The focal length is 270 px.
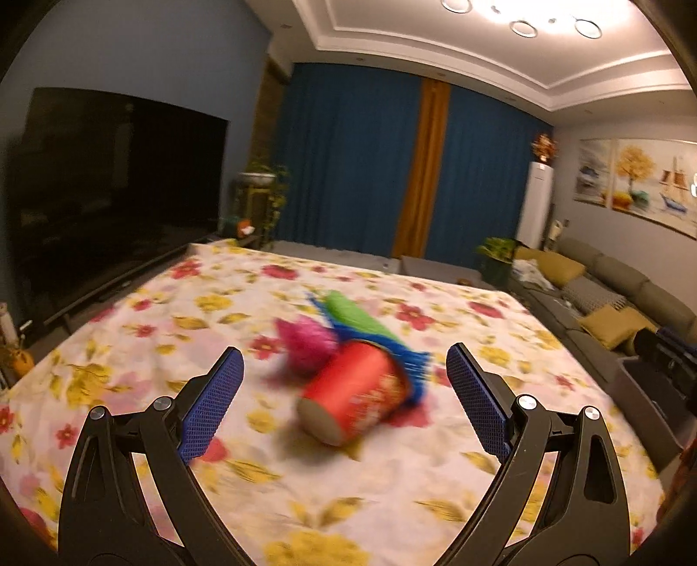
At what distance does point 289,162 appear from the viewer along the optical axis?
2962mm

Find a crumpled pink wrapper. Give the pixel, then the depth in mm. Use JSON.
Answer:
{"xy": [304, 342], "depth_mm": 235}

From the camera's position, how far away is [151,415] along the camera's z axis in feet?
0.181

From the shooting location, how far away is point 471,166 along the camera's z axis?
2.789m

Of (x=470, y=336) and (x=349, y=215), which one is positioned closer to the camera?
(x=470, y=336)

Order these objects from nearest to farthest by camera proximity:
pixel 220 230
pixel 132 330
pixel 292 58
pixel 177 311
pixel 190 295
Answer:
pixel 132 330, pixel 177 311, pixel 190 295, pixel 220 230, pixel 292 58

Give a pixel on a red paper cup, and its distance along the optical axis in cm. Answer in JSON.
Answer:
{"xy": [355, 394], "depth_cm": 18.3}

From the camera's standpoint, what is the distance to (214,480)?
0.131 meters

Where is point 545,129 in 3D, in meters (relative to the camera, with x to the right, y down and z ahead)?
(2.747, -2.037, 2.417)

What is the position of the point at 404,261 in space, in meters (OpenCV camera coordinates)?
(0.426, -0.117, 1.880)

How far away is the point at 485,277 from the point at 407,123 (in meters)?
2.297

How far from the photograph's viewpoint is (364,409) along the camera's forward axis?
7.03 inches

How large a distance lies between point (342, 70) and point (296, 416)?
3534 mm

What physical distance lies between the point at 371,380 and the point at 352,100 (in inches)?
130.05

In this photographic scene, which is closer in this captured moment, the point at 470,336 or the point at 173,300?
the point at 173,300

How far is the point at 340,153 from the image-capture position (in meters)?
2.903

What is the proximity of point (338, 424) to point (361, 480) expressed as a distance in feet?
0.177

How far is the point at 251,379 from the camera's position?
0.242 m

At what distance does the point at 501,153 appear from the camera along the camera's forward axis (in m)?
2.662

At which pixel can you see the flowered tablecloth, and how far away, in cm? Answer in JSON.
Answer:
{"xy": [457, 435], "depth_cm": 20.2}

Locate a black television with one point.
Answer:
(113,195)
